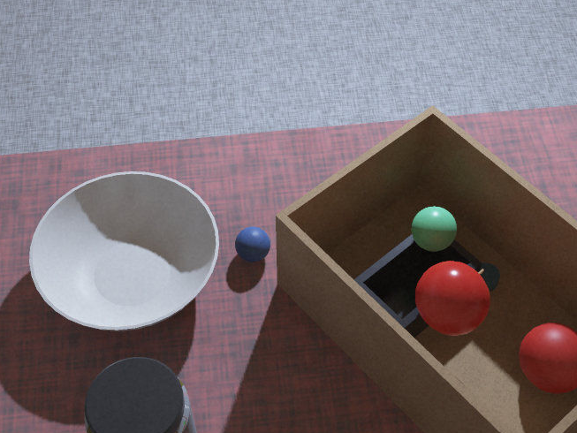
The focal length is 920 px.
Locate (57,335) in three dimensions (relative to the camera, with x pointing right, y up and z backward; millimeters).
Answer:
(-221, -114, -886)

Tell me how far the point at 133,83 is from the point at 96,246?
39.44 inches

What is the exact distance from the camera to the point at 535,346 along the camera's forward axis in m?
0.812

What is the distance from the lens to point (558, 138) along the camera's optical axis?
1.023 m

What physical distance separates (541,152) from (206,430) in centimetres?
47.8

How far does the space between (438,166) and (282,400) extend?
284 mm

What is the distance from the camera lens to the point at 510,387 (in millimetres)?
849

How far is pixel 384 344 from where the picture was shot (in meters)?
0.785

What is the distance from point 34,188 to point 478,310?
0.489 m

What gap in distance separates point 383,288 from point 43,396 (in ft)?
1.109

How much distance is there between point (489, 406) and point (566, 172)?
0.297 meters

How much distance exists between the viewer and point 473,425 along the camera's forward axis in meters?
0.734

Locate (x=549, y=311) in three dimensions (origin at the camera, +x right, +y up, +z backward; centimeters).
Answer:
(25.6, -9.3, -89.5)

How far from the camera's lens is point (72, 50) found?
1936 millimetres

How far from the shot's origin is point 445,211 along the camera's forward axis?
86.3 centimetres

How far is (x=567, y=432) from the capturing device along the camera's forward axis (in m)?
0.730

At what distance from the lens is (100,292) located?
0.908 m

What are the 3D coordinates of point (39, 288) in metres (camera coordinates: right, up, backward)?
(-0.230, -0.067, -0.854)

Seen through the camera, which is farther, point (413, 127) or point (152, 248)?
point (152, 248)
